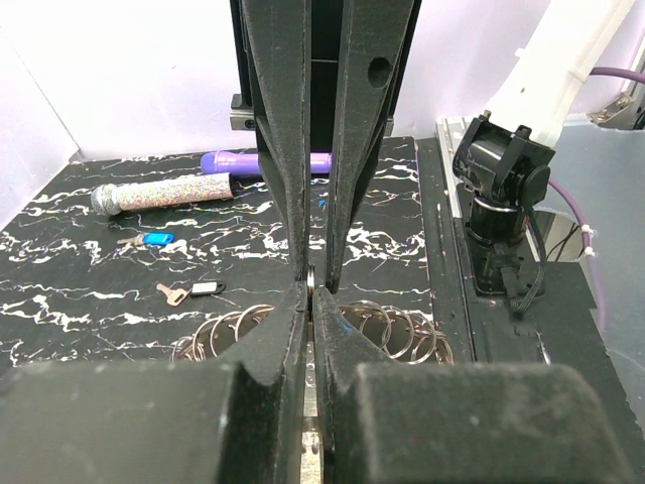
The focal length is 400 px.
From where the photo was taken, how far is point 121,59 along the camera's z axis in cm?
68.5

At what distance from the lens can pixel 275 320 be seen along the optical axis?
4.12 inches

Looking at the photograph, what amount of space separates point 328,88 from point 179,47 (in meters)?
0.602

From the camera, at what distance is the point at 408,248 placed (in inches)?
19.68

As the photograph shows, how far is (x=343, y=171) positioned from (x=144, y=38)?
67.1cm

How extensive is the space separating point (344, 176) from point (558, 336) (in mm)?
353

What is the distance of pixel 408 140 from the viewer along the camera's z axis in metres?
0.679

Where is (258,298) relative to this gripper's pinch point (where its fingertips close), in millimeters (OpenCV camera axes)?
(-66, 47, 328)

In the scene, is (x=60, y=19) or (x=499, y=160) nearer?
(x=499, y=160)

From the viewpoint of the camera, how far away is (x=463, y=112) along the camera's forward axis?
2.246ft

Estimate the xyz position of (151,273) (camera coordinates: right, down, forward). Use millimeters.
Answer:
(-223, 39, 538)

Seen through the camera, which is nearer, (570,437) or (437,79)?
(570,437)

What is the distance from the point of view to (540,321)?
1.311ft

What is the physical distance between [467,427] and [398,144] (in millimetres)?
684

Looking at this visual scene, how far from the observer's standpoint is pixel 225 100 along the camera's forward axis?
71.3 centimetres

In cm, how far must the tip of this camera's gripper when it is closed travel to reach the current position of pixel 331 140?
8.1

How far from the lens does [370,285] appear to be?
467mm

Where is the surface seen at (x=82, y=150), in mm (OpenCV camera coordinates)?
(-506, -205, 850)

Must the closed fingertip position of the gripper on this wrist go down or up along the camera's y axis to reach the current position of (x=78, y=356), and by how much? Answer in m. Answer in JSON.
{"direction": "down", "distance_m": 0.111}

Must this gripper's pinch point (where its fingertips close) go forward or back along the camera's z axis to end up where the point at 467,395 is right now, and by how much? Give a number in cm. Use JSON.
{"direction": "back", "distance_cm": 11.7}

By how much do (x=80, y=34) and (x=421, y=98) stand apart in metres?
0.594

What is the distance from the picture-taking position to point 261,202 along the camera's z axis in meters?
0.616

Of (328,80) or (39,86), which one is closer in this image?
(328,80)

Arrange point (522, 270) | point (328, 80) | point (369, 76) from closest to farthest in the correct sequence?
1. point (369, 76)
2. point (328, 80)
3. point (522, 270)

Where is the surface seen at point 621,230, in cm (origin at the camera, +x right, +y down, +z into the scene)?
(36.8, -1.8, 46.9)

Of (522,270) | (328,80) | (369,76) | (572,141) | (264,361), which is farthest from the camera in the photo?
(572,141)

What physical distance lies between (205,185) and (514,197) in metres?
0.435
